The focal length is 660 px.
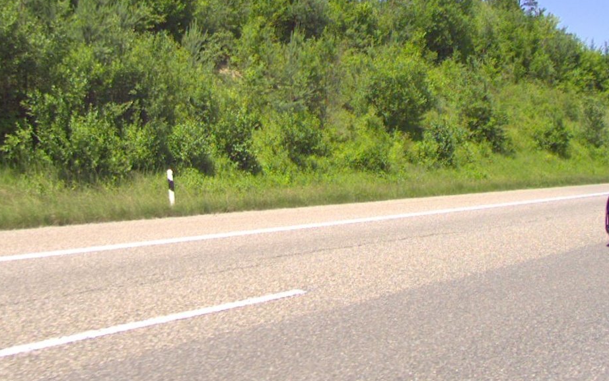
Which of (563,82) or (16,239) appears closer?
(16,239)

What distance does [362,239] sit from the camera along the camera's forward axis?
1127cm

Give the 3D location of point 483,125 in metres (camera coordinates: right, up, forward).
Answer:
(9.65, 3.50, 38.31)

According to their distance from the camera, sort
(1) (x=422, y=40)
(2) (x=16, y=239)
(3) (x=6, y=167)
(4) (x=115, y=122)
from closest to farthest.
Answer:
(2) (x=16, y=239) → (3) (x=6, y=167) → (4) (x=115, y=122) → (1) (x=422, y=40)

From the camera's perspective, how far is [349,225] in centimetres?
1345

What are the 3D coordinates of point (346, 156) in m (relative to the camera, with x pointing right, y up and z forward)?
(1.60, 1.34, 27.17)

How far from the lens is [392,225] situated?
13626 mm

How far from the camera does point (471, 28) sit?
52.6 meters

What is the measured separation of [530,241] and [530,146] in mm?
32815

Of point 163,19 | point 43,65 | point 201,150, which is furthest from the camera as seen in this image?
point 163,19

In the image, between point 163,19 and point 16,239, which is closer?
point 16,239

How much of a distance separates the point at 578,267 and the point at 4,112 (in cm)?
1403

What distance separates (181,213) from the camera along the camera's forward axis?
14.7 m

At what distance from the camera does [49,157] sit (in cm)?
1680

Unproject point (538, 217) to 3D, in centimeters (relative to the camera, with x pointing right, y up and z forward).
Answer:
(517, -55, 1607)

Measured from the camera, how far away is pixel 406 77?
3196cm

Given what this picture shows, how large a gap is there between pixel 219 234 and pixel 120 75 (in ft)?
31.3

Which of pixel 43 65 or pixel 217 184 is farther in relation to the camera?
pixel 217 184

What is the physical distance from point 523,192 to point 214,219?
557 inches

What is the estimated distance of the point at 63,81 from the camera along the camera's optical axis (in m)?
17.9

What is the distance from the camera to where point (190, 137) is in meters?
20.4

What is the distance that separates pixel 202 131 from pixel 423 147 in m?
14.5

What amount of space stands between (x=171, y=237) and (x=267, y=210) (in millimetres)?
5623
